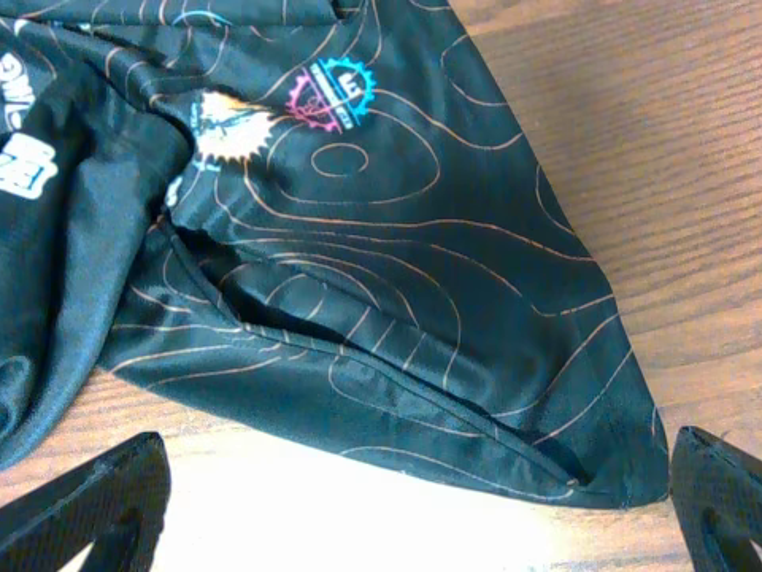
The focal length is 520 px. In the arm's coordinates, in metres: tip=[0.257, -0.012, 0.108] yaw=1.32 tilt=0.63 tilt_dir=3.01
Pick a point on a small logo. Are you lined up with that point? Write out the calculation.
Small logo: pixel (335, 89)
Spot straight below the gripper: (440, 424)
Gap right in the picture ≈ -0.048 m
Gap up in the picture ≈ 0.149 m
Picture right, in the arm's axes = (cos(yaw), sin(yaw)) = (cos(1.32), sin(1.32)) = (0.248, 0.969)
Picture up, in the arm's axes = (-sin(yaw), cos(yaw)) = (-0.969, 0.248)
Move = gap right × picture right + gap up × picture up = -0.048 × (0.248, 0.969) + 0.149 × (-0.969, 0.248) = (-0.156, -0.010) m
Goal = tip + move = (0.257, -0.012) + (-0.156, -0.010) = (0.101, -0.022) m
Length of the move = √((-0.156)² + (-0.010)²) = 0.156 m
Lined up (within 0.02 m)? 0.156 ≥ 0.02, so no
